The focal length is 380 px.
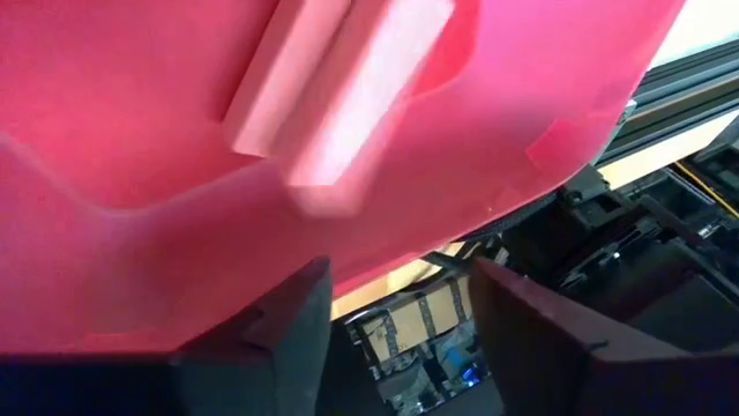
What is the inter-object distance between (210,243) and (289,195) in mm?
38

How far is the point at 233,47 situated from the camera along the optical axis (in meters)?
0.121

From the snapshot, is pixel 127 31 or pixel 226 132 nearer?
pixel 127 31

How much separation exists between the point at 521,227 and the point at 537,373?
154 mm

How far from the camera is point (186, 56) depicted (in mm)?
117

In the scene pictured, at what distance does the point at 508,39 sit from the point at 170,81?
0.419ft

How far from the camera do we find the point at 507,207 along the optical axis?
0.151m

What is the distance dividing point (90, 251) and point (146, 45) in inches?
3.05

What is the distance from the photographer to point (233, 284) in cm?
14.7

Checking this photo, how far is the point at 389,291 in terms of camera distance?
334 millimetres

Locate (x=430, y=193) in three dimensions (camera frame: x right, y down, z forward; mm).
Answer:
(25, -6, 156)

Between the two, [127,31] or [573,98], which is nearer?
[127,31]

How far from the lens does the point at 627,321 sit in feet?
0.492

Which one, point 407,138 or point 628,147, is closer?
point 407,138

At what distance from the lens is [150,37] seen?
0.358ft

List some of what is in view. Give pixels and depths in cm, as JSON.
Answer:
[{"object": "pink bar", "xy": [341, 81], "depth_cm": 12.0}]

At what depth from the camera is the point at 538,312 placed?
0.072m

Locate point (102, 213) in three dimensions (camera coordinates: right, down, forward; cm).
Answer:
(-10.0, 0.2, 13.9)
